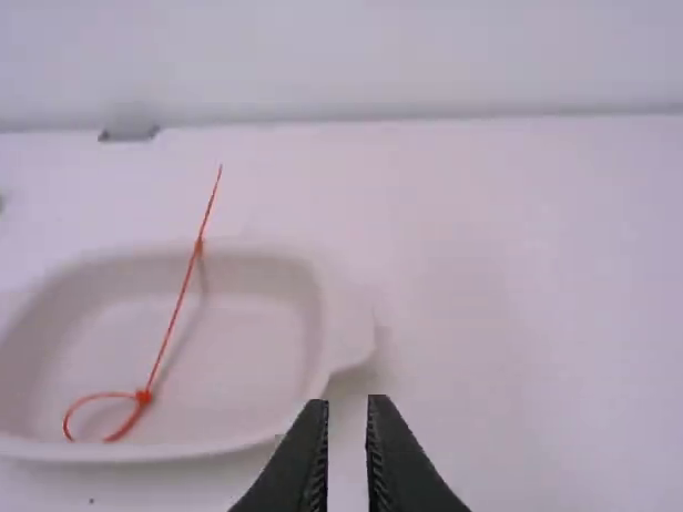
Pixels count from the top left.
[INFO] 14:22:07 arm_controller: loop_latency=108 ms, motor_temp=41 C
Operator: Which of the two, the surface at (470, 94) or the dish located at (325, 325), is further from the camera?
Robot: surface at (470, 94)
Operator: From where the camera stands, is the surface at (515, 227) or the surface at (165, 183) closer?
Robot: surface at (515, 227)
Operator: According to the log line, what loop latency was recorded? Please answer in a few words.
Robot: 108 ms
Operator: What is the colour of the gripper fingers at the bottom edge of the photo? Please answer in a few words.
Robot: Dark grey or black.
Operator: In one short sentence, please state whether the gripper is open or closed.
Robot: The gripper is slightly open, with a narrow gap between its fingers.
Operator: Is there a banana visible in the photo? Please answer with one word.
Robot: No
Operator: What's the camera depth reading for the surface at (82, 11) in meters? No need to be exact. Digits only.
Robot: 0.46
